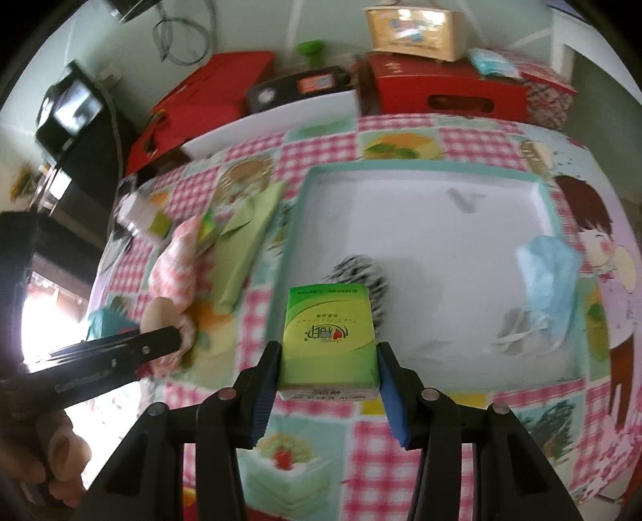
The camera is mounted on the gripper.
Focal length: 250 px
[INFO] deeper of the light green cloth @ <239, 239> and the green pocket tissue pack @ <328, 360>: the light green cloth
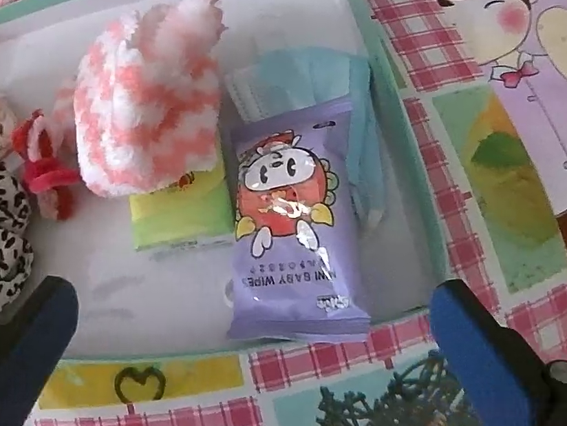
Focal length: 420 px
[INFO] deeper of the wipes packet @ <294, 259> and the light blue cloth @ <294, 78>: the light blue cloth
